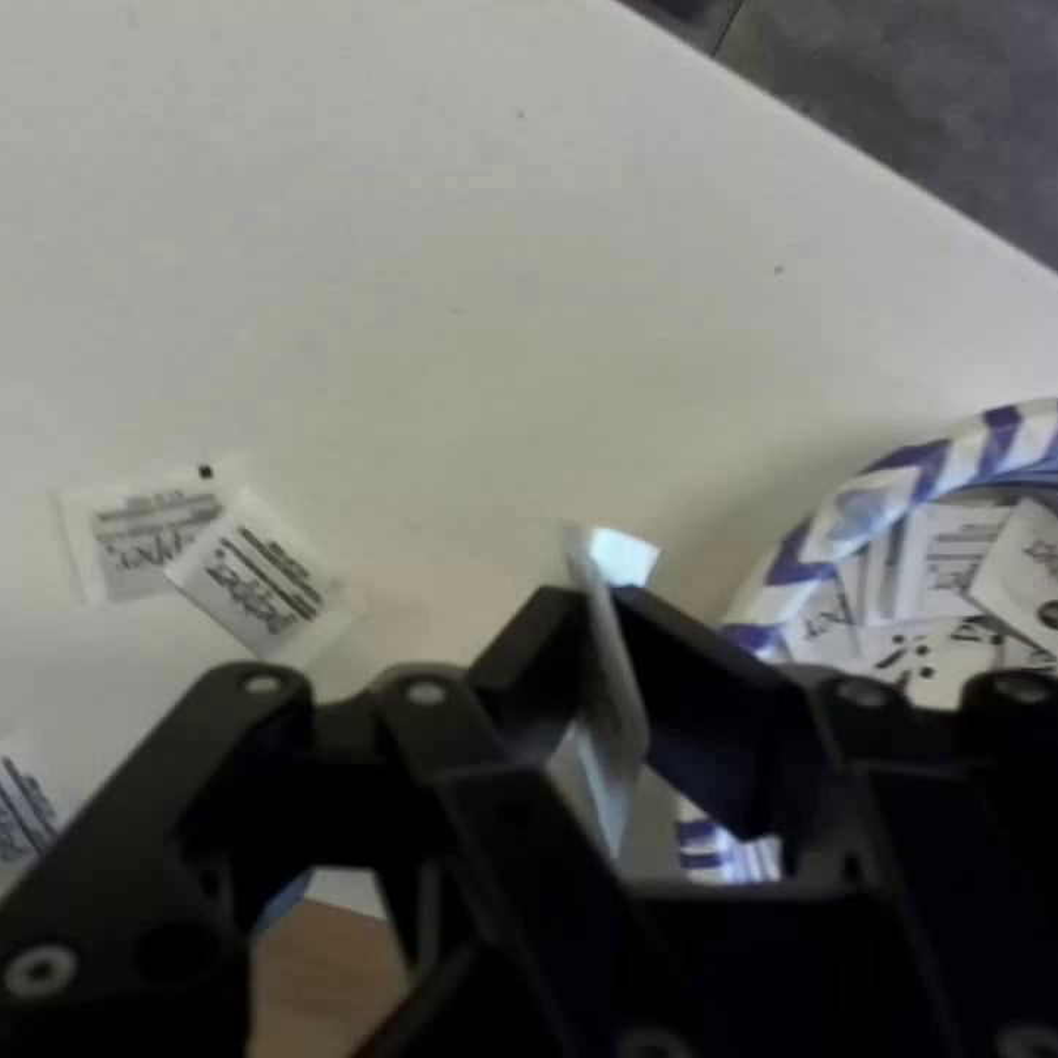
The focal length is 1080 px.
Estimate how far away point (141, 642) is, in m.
0.235
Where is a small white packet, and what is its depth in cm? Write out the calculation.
Pixel: (253, 575)
Edge pixels: (206, 531), (328, 643)
Size in pixels = √((328 − 206)² + (643 − 531)²) = 166 px
True size ≈ 3.7 cm
Distance = focal length × true size ÷ size in pixels = 1080 × 3.7 ÷ 166 = 24.1 cm
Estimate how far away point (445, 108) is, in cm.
20.9
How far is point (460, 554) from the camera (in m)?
0.237
